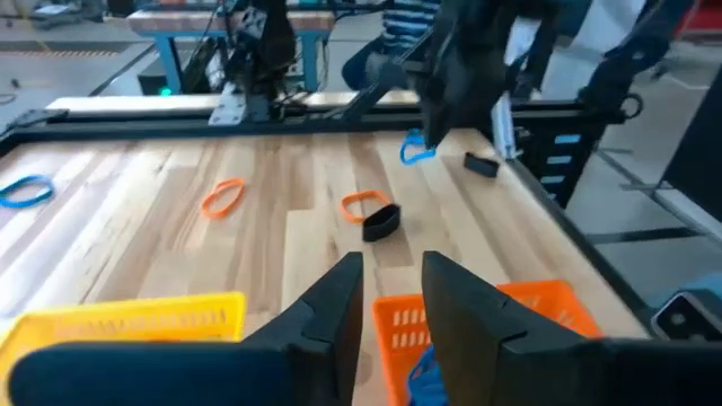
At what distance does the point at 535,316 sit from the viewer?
0.067 meters

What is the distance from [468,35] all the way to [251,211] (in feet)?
0.990

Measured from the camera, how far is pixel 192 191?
1.526 feet

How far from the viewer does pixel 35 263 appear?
0.360m

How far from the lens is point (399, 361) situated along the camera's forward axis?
283 mm

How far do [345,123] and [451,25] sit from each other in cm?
27.7

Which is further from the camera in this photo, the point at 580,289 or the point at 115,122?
the point at 115,122

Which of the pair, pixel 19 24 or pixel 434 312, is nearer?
pixel 434 312

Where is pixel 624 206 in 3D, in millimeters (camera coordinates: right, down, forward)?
(1322, 5, 1834)

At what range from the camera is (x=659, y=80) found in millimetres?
3406

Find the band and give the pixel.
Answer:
[417, 149]

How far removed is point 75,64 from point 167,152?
399.0 cm

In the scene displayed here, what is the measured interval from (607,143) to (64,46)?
5180mm

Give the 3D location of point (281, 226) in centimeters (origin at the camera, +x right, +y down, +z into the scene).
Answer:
(-9.3, 2.3, 41.5)

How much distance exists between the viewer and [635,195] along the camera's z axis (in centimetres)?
191.1

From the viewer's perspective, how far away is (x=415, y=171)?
51.2 cm

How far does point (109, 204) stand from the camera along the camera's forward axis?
17.30 inches

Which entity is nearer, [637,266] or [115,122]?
[115,122]

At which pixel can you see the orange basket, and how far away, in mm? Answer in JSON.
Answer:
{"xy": [551, 301], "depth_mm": 283}
